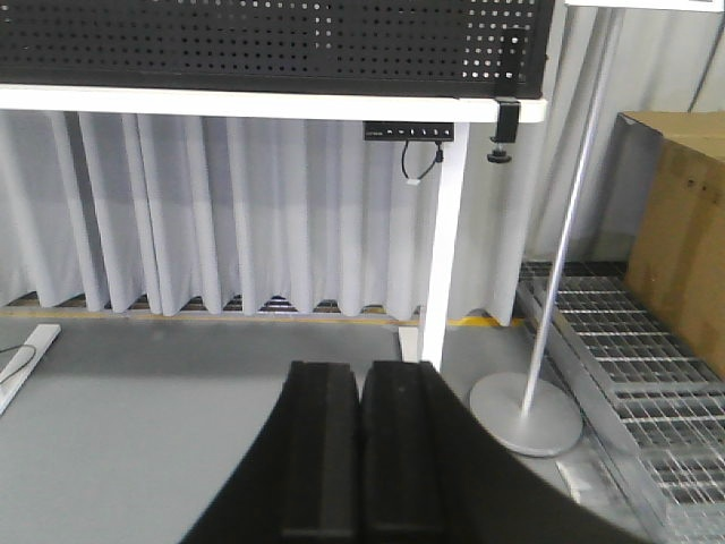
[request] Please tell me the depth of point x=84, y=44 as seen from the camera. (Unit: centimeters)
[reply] It's 76.2 centimeters away.
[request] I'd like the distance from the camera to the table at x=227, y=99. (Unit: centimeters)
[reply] 78.8 centimeters, roughly.
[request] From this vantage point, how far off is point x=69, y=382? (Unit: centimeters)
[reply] About 150.8 centimeters.
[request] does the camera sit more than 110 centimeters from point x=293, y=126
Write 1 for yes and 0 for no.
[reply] 1
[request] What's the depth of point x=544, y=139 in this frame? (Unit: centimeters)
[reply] Approximately 164.1 centimeters.
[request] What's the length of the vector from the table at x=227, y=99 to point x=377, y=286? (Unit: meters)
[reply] They're about 1.091 meters apart.
